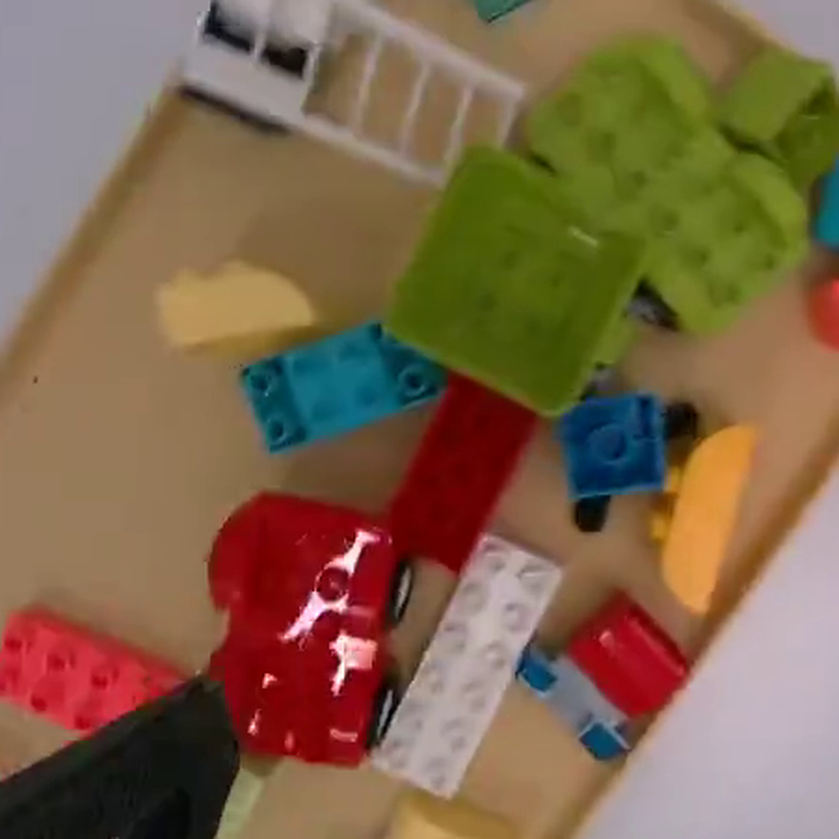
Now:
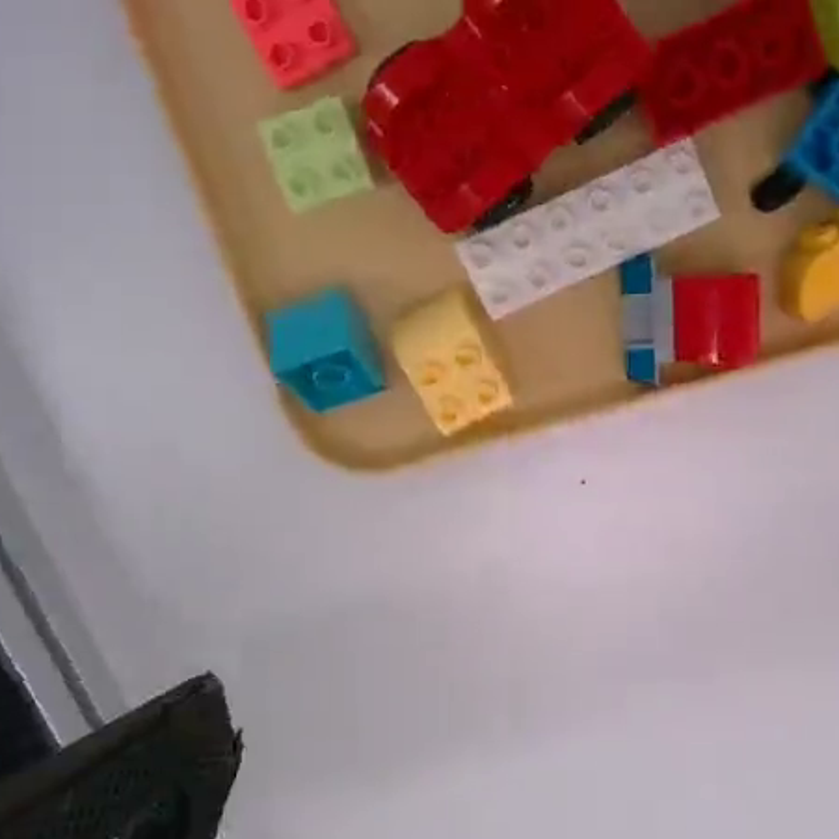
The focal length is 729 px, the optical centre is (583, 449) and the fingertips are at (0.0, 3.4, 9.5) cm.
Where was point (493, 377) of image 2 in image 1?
out of view
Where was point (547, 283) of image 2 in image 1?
[468, 739]
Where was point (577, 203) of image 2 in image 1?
[439, 658]
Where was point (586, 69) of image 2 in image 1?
[350, 576]
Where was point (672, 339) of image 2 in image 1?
[608, 702]
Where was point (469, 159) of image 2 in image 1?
[320, 712]
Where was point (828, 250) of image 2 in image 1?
[666, 541]
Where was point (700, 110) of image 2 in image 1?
[472, 516]
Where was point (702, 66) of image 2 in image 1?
[441, 489]
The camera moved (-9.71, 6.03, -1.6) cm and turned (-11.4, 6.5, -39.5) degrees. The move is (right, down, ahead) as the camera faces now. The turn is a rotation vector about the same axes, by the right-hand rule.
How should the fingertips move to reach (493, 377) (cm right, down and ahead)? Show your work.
Match in image 1: out of view, so can't triangulate
Depth by eye ≈ 28.8 cm
Right of the camera = (x - centre x) × depth / focal length = (493 - 583) × 28.8 / 729 = -3.6 cm
Down from the camera = (y - centre y) × depth / focal length = (377 - 449) × 28.8 / 729 = -2.8 cm
Offset = (right, down, depth) - fingertips = (-3.6, -2.8, 28.8) - (0.0, 3.4, 9.5) = (-3.6, -6.2, 19.3) cm
If I closed now, would that point be between the fingertips? no
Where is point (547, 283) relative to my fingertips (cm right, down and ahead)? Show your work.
Match in image 1: (468, 739)
Lens distortion: small
Without the rotation = (468, 739) rotated by (11.4, -6.5, 39.5) degrees = (283, 436)
Disparity in x = 283 - 547 = -264 px
Pixels from centre = 283 - 583 = -300 px
Depth = (focal length × move right - pixels from centre × move ahead) / disparity = (729 × (-9.71) - (-300) × (-1.6)) / (-264) = (-7078.59 - 480) / (-264) = -7558.59 / (-264) = 28.6 cm
Right of the camera = (x - centre x) × depth / focal length = (547 - 583) × 28.6 / 729 = -1.4 cm
Down from the camera = (y - centre y) × depth / focal length = (283 - 449) × 28.6 / 729 = -6.5 cm
Offset = (right, down, depth) - fingertips = (-1.4, -6.5, 28.6) - (0.0, 3.4, 9.5) = (-1.4, -9.9, 19.1) cm
If I closed now, would that point be between the fingertips? no
